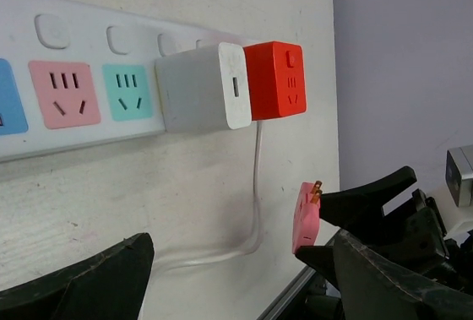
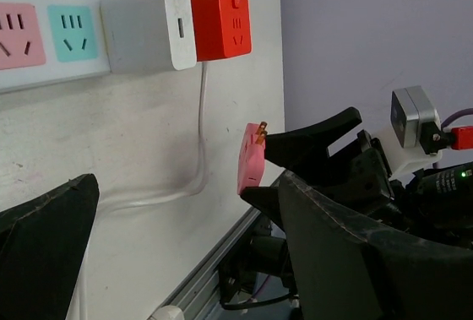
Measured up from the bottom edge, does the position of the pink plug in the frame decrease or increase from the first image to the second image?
increase

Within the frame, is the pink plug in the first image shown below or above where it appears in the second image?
below

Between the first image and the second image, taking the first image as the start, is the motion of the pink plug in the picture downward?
no

